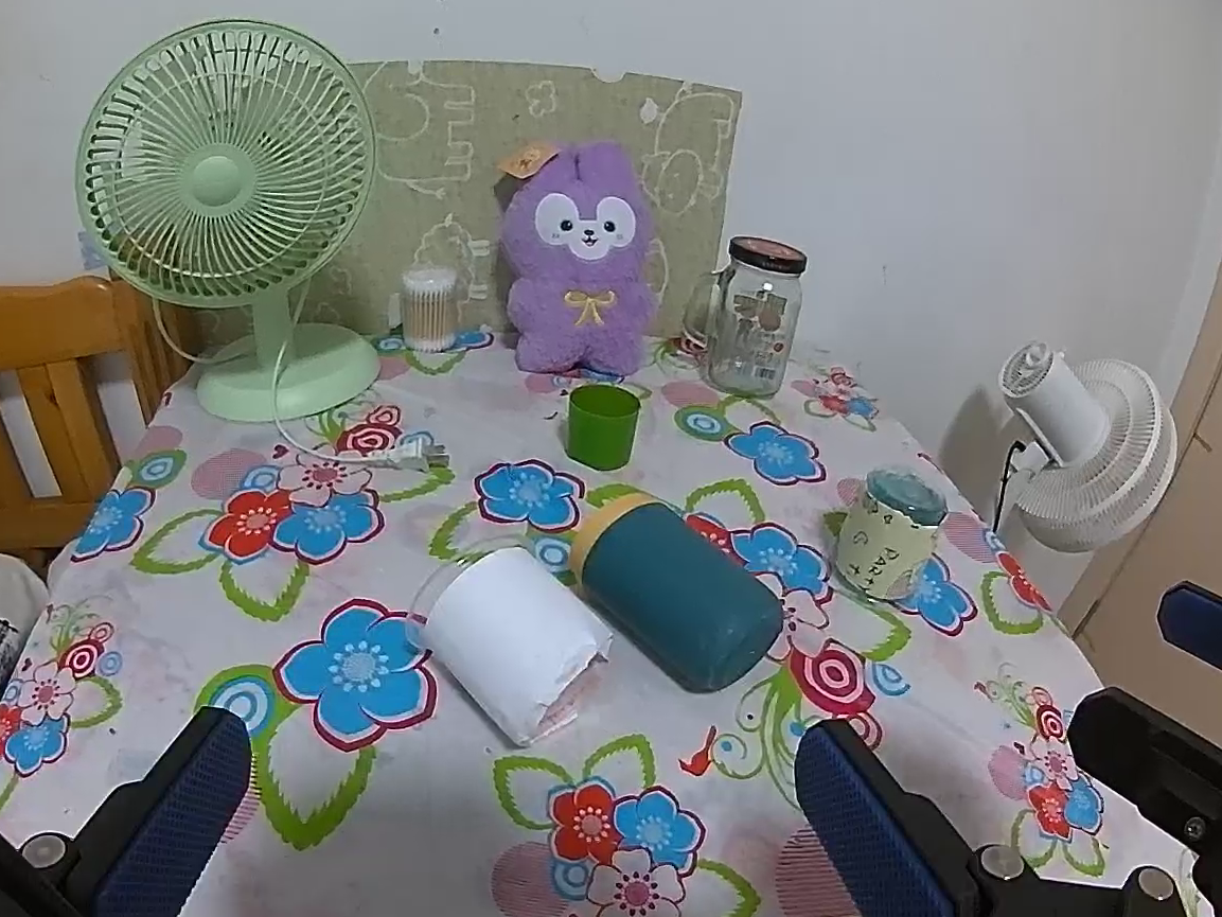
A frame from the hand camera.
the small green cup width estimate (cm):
5.2
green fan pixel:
[234, 212]
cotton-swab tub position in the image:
[429, 305]
